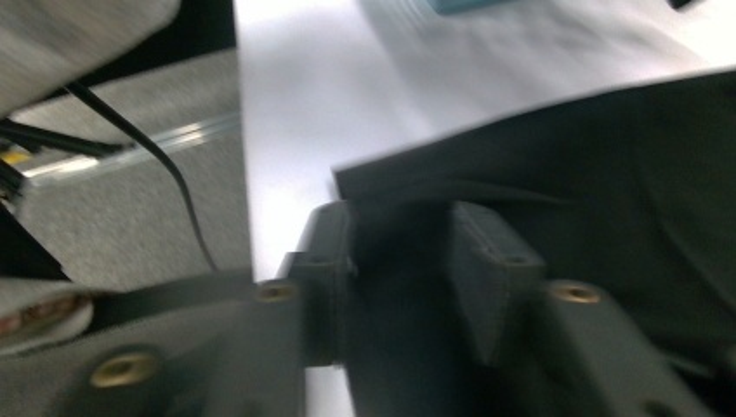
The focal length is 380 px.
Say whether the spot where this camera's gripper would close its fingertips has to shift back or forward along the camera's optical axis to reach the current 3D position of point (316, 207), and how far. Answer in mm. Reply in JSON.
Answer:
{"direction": "forward", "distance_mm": 32}

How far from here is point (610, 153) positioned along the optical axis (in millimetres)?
135

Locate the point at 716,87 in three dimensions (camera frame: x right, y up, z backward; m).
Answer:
(0.139, 0.048, -0.149)

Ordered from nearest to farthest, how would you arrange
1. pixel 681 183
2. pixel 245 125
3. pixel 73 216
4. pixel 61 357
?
pixel 681 183, pixel 245 125, pixel 61 357, pixel 73 216

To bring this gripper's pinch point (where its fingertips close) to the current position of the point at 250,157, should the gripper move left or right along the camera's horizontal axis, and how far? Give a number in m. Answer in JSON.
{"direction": "left", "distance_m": 0.059}

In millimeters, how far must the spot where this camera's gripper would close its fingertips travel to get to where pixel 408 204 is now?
16

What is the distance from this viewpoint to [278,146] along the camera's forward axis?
165 mm

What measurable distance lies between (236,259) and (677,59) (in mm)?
972

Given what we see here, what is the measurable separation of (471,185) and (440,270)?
0.122ft

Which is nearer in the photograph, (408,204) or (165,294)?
(408,204)

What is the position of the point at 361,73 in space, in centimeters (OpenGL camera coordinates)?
(-0.2, 6.8, -18.8)

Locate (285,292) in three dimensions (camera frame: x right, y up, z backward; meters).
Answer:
(-0.015, -0.015, -0.069)

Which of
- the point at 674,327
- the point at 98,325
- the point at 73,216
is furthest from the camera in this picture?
the point at 73,216

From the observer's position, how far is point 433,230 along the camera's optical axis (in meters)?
0.119

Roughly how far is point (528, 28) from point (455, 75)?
0.178ft

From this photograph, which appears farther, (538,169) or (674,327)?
(538,169)

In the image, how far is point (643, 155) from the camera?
132 mm

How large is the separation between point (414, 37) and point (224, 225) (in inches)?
37.91

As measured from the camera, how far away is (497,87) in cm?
17.3

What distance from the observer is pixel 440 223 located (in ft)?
0.393

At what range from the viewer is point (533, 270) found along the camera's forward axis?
7.3cm

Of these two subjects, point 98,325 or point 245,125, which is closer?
point 245,125

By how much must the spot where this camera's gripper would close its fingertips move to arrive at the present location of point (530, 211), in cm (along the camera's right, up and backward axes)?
(4.5, 0.8, -1.0)

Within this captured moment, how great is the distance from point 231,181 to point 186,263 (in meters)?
0.272

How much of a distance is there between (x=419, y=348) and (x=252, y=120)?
13.0 cm

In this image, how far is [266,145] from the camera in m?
0.166

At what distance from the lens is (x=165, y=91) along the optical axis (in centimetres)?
142.0
